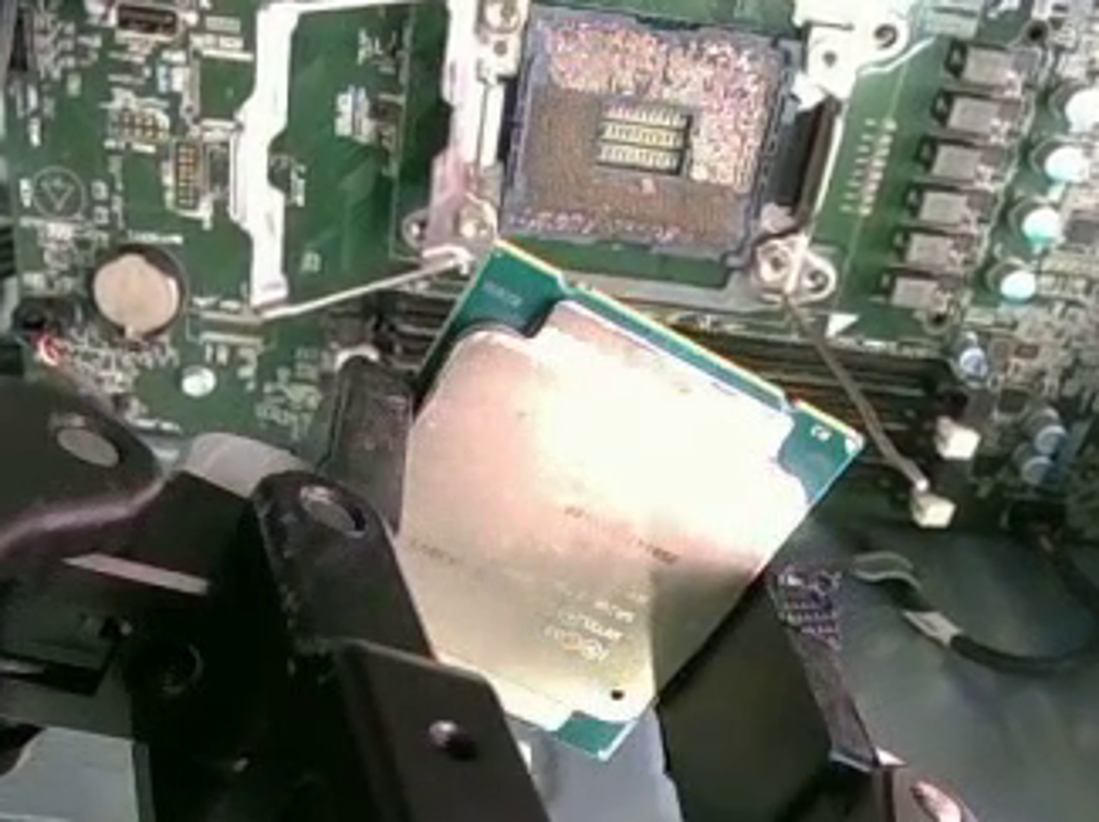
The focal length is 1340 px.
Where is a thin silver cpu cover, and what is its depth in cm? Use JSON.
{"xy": [606, 478], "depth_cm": 14.3}
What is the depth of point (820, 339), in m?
0.324
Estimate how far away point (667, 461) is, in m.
0.142
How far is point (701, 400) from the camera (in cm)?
14.0
